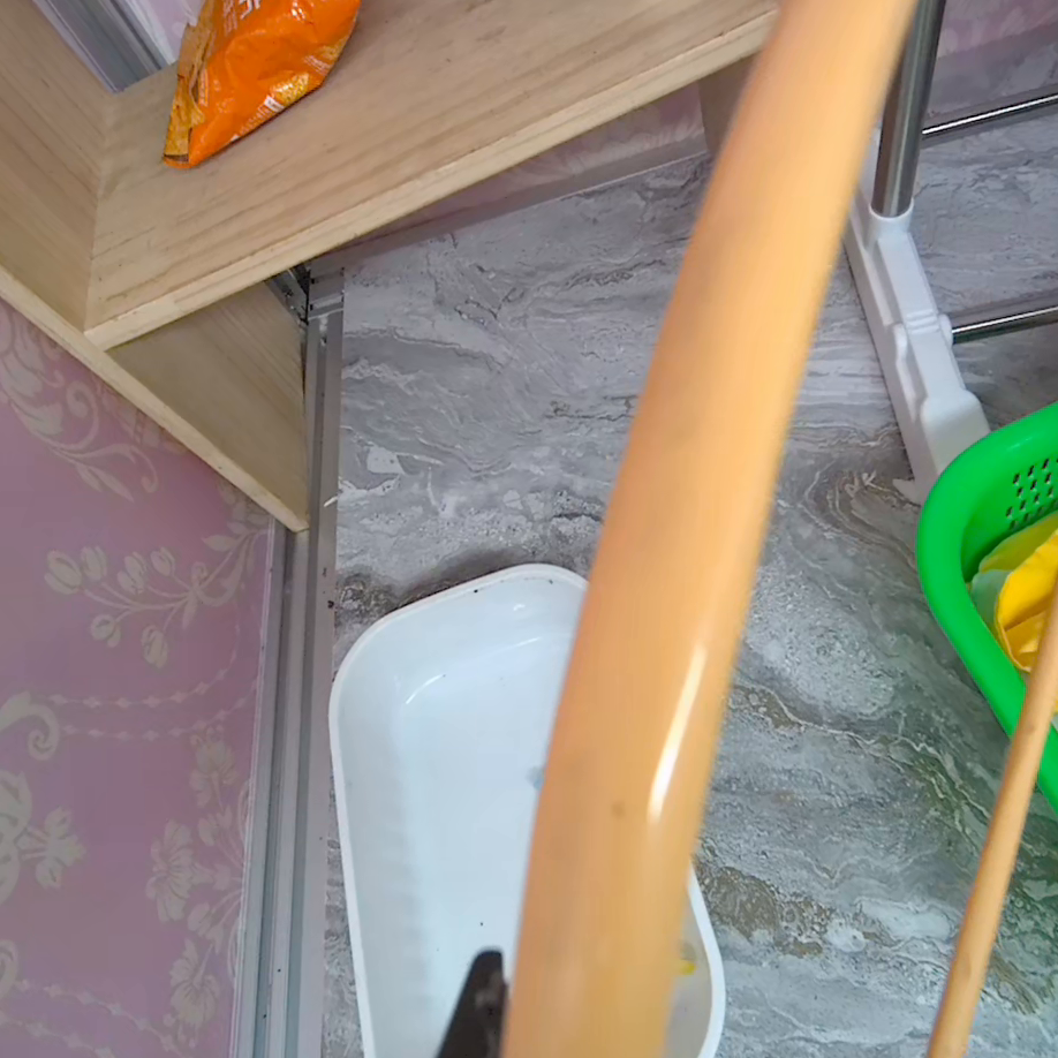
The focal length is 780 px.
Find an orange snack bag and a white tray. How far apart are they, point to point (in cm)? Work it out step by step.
Orange snack bag: at (263, 44), depth ≈ 38.6 cm
White tray: at (454, 673), depth ≈ 47.8 cm
Gap in the image plane ≈ 31.9 cm
Depth gap = 47.8 - 38.6 = 9.2 cm
Total distance = √(gap in the image plane² + depth gap²) = √(31.9² + 9.2²) = 33.2 cm
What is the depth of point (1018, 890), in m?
0.365
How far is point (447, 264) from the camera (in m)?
0.644
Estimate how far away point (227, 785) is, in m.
0.519
